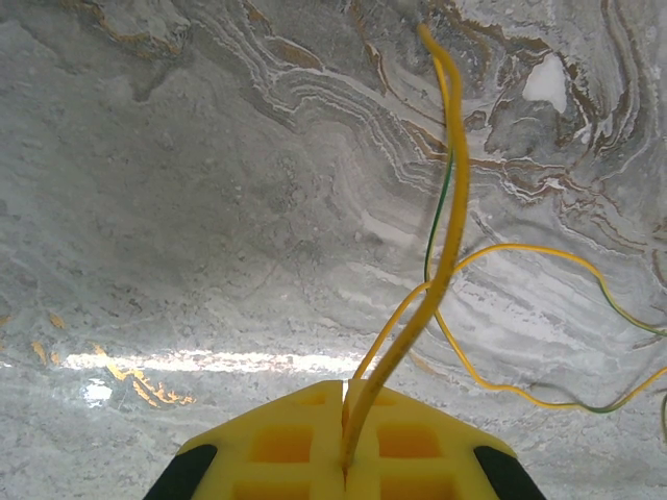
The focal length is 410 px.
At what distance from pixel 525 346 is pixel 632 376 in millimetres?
83

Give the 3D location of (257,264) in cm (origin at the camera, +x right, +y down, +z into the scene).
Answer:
(-2.4, 0.4, 12.4)

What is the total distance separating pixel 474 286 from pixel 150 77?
12.7 centimetres

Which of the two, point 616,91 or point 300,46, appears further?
point 616,91

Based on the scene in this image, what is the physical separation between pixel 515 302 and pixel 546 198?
4.3 cm

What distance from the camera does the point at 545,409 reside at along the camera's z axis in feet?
0.625

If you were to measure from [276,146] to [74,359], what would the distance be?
82 mm

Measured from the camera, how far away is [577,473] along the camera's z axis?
21.4cm

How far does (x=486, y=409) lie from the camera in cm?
17.6

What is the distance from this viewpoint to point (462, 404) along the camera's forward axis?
170 millimetres

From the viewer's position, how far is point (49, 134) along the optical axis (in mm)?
97

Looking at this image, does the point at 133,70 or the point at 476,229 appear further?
the point at 476,229

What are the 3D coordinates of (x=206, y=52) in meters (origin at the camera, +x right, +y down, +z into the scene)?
(-0.034, -0.051, 0.105)

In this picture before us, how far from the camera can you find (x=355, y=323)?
14.1cm

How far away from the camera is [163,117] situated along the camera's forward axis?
4.14 inches

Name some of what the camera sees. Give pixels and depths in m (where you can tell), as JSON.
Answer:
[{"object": "table", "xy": [188, 240], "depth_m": 0.115}, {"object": "yellow cable", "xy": [460, 208]}]

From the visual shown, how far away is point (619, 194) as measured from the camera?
0.569 feet

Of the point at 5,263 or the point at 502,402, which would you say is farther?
the point at 502,402
